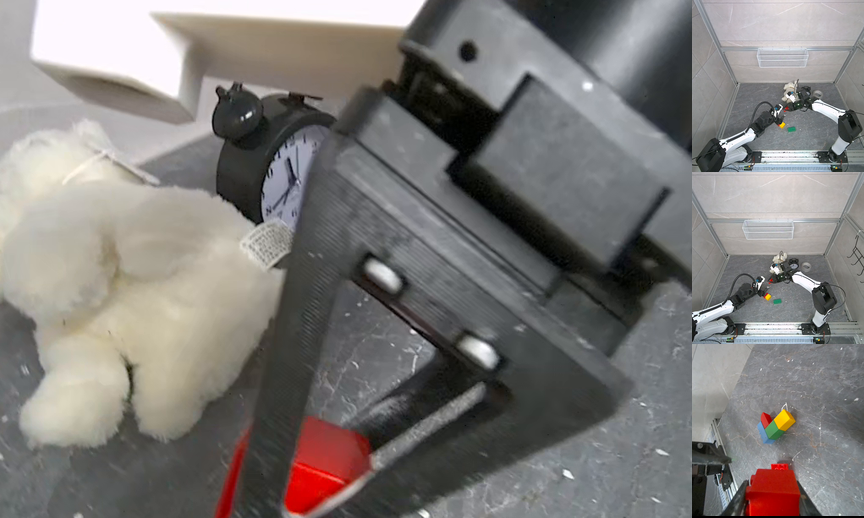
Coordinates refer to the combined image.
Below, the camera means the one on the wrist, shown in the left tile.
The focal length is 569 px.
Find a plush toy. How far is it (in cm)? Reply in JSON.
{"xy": [123, 270], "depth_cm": 28.6}
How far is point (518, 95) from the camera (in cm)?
8.8
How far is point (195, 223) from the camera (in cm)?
29.4
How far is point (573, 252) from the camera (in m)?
0.093
